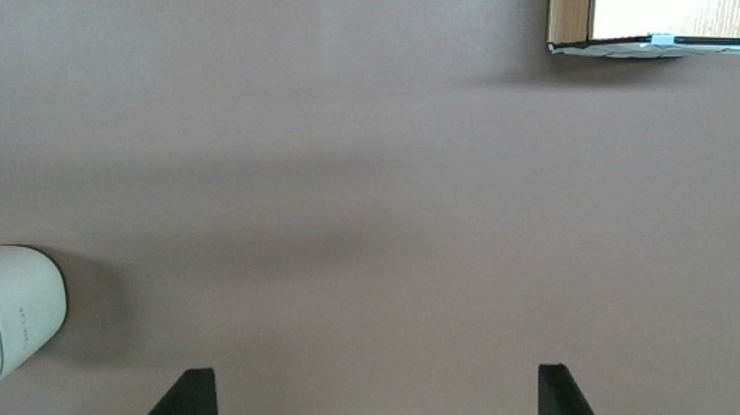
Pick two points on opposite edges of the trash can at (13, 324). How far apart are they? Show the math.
True size ≈ 14.1 cm
Edges: (13, 246), (13, 370)
Size in pixels = 370 - 246 = 124 px
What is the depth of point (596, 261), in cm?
66.0
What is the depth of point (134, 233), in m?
0.644
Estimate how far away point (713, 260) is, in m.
0.662
